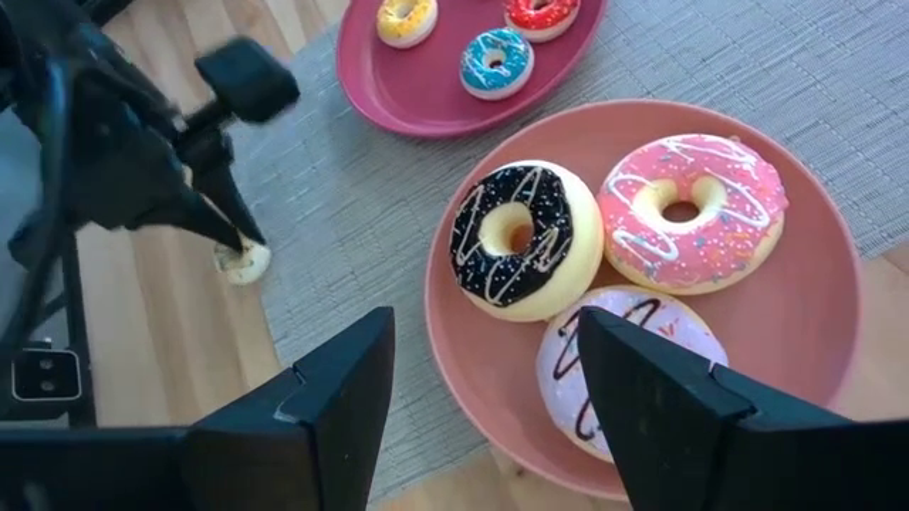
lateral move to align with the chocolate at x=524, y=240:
right: 1.0 inches
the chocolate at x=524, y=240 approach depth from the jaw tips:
5.0 inches
